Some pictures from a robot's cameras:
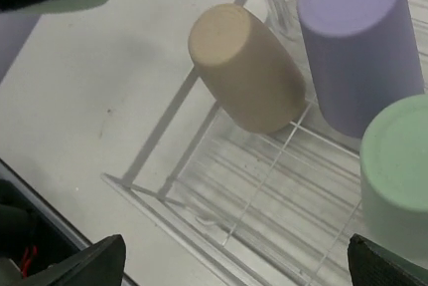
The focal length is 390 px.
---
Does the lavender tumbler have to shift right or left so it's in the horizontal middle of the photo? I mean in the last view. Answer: left
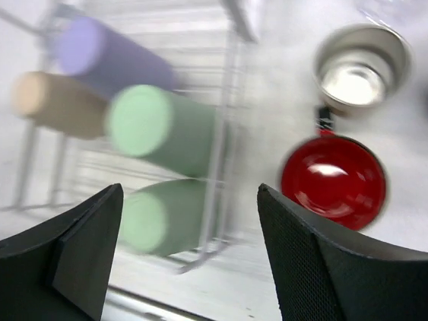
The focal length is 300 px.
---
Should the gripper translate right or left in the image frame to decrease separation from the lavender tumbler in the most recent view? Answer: left
